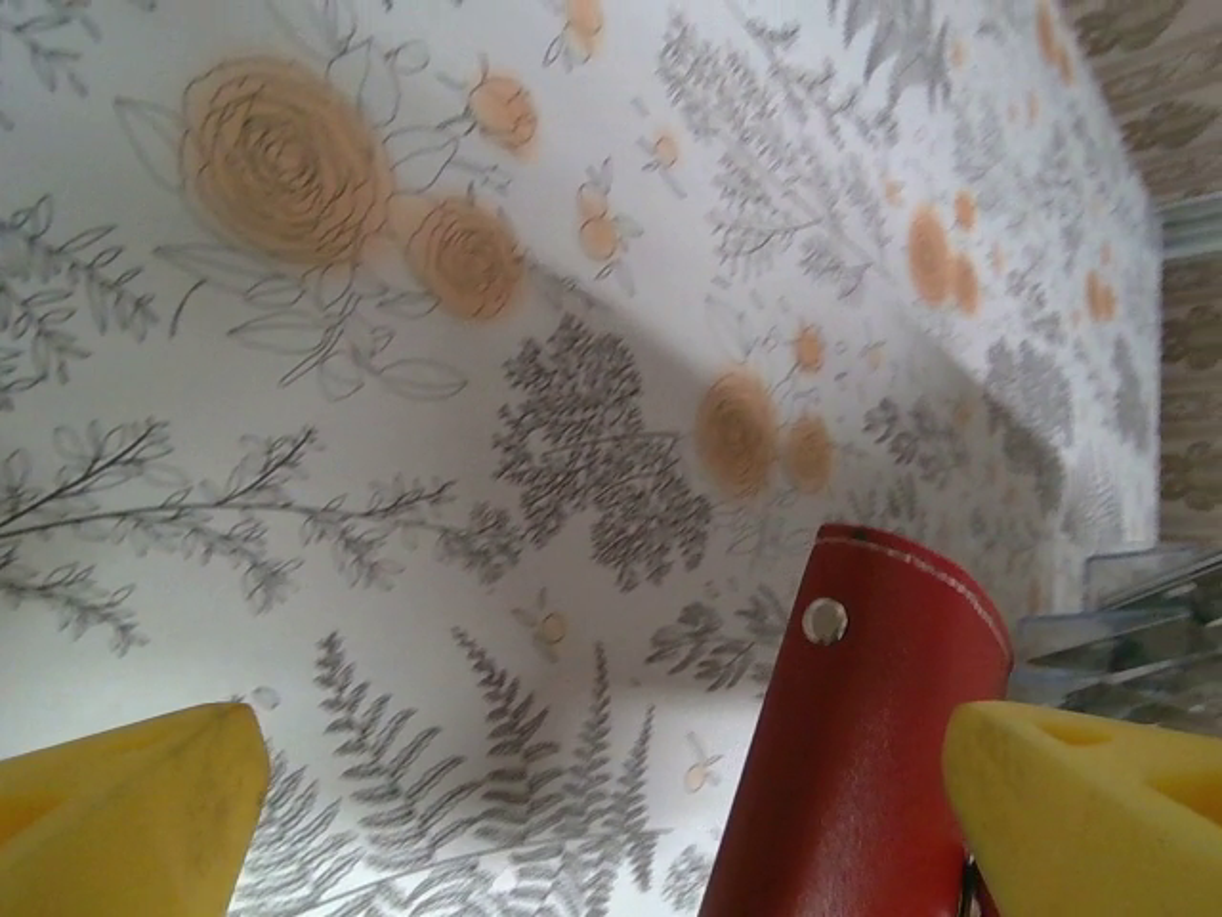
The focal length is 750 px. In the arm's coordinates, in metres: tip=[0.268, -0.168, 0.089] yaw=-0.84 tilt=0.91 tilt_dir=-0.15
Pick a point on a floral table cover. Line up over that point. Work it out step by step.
Floral table cover: at (461, 344)
Spot straight below the gripper: (357, 653)
Error right in the image ≈ 0.023 m
Error up in the image ≈ 0.066 m
Image right, in the arm's axes = (cos(yaw), sin(yaw)) = (cos(-0.84), sin(-0.84)) = (0.667, -0.745)
Image up, in the arm's axes = (-sin(yaw), cos(yaw)) = (0.745, 0.667)
Move = error right × image right + error up × image up = 0.023 × (0.667, -0.745) + 0.066 × (0.745, 0.667) = (0.065, 0.027) m
Target = tip + move = (0.268, -0.168) + (0.065, 0.027) = (0.333, -0.141) m
Distance to move = √(0.065² + 0.027²) = 0.070 m
Lined up to begin with (within 0.02 m)? 0.070 ≥ 0.02, so no
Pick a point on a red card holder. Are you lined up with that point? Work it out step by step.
Red card holder: at (842, 830)
Spot straight below the gripper: (357, 653)
Error right in the image ≈ 0.032 m
Error up in the image ≈ -0.018 m
Image right, in the arm's axes = (cos(yaw), sin(yaw)) = (cos(-0.84), sin(-0.84)) = (0.667, -0.745)
Image up, in the arm's axes = (-sin(yaw), cos(yaw)) = (0.745, 0.667)
Move = error right × image right + error up × image up = 0.032 × (0.667, -0.745) + (-0.018) × (0.745, 0.667) = (0.008, -0.036) m
Target = tip + move = (0.268, -0.168) + (0.008, -0.036) = (0.276, -0.204) m
Distance to move = √(0.008² + (-0.036)²) = 0.037 m
Lined up (within 0.02 m)? 0.037 ≥ 0.02, so no
